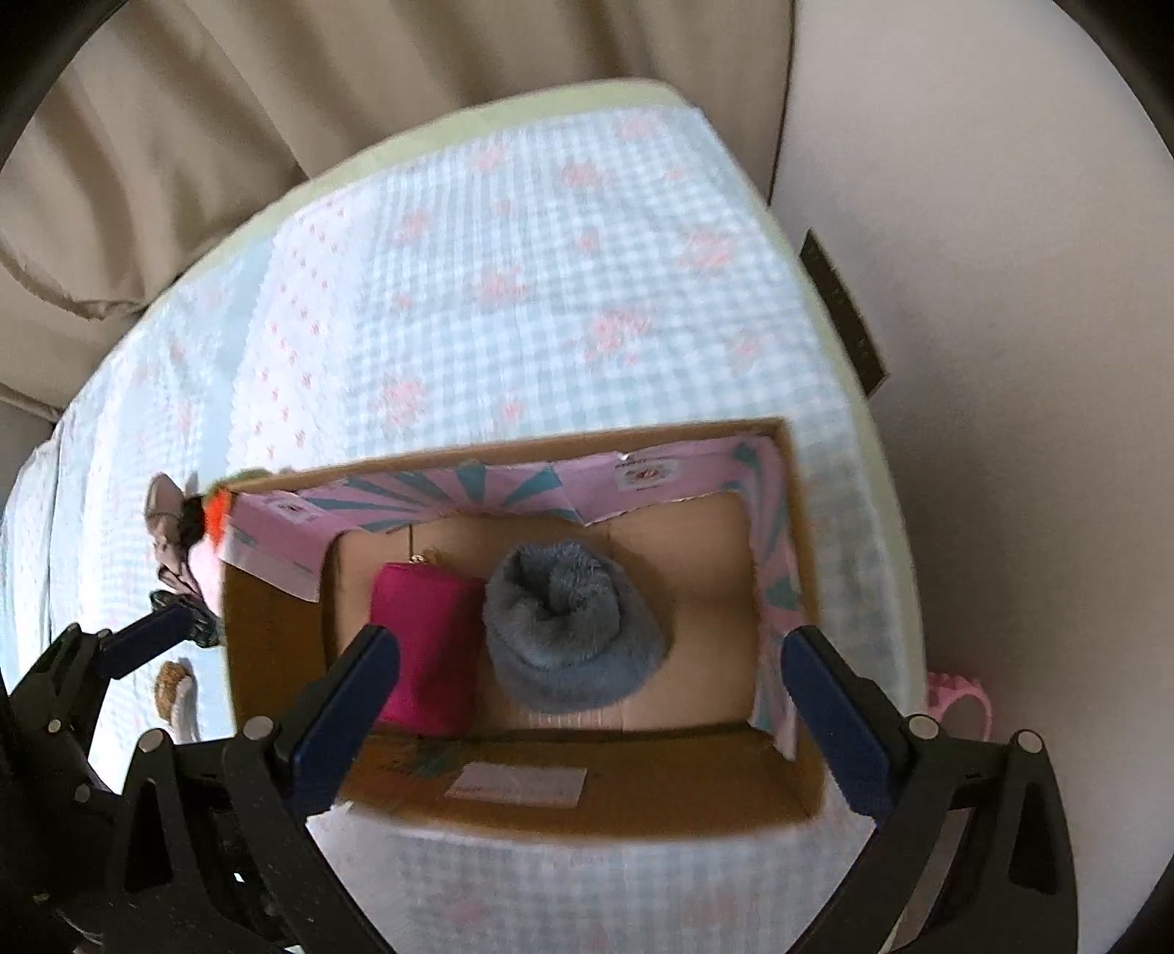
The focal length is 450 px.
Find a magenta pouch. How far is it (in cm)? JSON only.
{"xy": [430, 646], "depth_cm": 22.2}
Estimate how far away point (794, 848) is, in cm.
19.3
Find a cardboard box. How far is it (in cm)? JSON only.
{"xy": [588, 804], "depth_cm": 16.3}
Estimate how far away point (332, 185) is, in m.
0.42
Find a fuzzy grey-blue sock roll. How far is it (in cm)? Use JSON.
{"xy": [573, 632], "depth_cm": 18.3}
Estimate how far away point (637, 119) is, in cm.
34.1
